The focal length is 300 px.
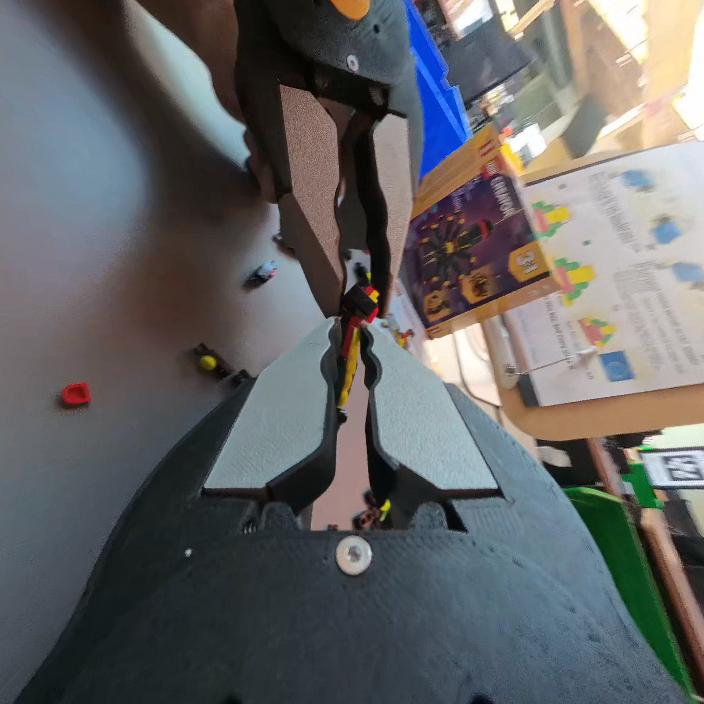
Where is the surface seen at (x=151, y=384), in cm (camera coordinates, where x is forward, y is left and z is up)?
(13.4, 9.1, -1.5)

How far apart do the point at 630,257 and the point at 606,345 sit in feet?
0.362

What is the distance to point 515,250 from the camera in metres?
0.285

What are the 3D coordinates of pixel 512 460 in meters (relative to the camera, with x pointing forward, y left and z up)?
(0.071, -0.038, -0.026)

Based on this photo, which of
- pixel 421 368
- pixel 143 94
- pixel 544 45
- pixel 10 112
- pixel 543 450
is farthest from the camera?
pixel 544 45

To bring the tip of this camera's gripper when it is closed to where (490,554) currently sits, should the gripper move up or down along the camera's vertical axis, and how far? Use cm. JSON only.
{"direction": "down", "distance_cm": 4.8}

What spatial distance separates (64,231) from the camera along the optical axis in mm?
129

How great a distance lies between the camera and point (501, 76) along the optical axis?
1.156 meters

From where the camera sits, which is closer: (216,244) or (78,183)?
(78,183)

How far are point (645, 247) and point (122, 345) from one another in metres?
0.492

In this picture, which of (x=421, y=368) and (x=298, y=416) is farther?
(x=421, y=368)

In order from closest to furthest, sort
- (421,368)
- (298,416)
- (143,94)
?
1. (298,416)
2. (421,368)
3. (143,94)

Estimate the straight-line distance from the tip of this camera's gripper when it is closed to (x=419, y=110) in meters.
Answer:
0.120

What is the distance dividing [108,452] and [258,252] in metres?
0.145

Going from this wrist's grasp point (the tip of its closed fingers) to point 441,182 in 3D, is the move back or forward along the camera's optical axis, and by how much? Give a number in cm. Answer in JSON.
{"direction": "forward", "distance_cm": 20.4}

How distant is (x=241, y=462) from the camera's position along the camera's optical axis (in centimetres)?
6.9

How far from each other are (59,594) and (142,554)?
3.29 inches

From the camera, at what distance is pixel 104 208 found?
143mm

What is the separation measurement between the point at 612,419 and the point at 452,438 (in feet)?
1.091

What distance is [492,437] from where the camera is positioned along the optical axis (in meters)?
0.077

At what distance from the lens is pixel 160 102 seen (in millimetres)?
186

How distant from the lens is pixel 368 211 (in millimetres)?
163

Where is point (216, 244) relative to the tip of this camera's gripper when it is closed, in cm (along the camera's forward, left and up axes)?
(3.0, 8.4, 5.3)

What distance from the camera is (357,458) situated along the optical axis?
213 mm

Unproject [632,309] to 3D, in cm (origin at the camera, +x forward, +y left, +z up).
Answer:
(32.1, -30.5, 4.6)

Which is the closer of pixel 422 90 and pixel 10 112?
pixel 10 112

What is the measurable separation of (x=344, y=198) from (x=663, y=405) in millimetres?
364
